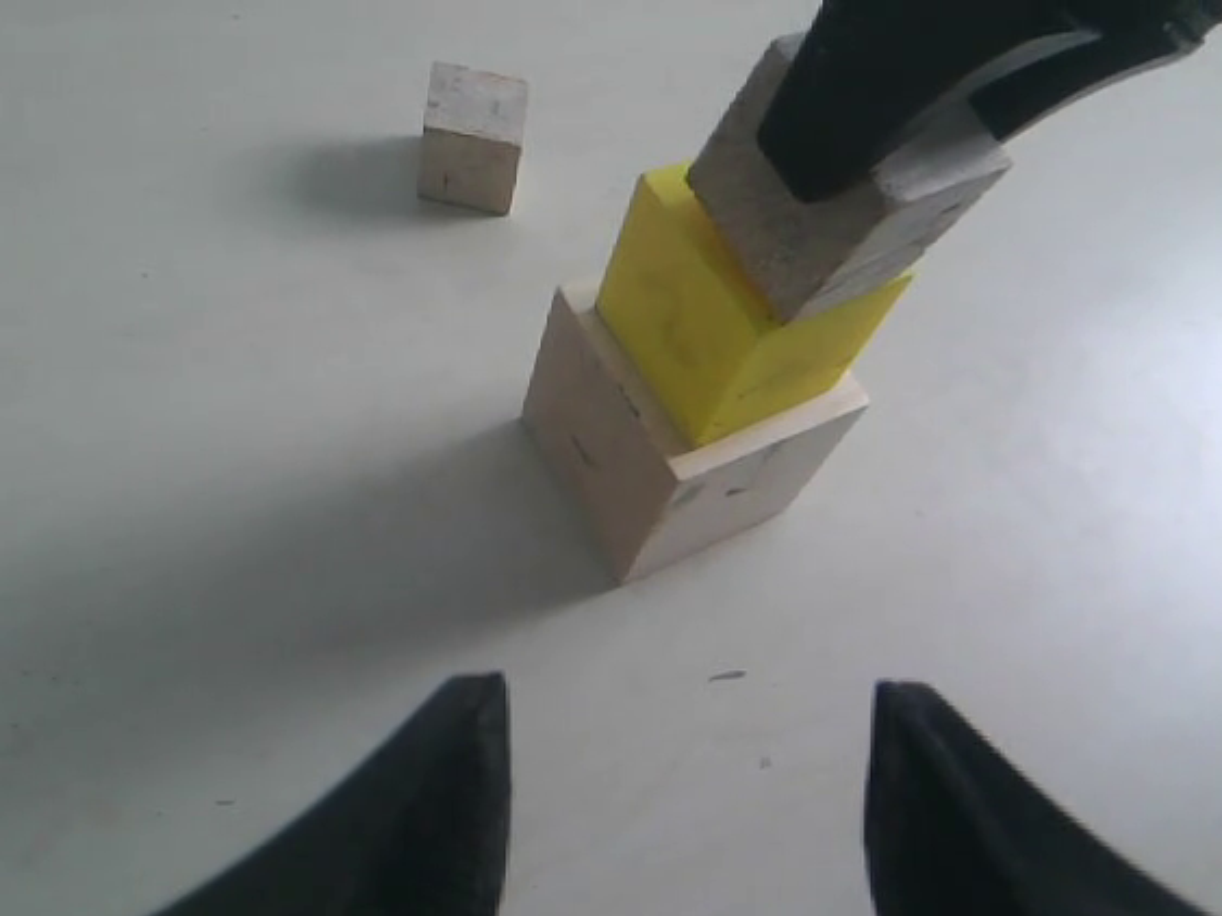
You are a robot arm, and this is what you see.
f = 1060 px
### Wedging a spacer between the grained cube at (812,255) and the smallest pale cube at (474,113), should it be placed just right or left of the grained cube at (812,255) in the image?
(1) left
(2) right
1

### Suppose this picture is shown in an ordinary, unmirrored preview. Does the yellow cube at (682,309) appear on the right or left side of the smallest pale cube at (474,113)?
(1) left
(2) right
2

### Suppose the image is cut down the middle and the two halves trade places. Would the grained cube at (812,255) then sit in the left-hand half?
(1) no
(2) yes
2

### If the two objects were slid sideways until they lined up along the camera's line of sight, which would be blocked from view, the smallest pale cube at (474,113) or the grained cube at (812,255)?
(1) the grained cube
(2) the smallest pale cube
2

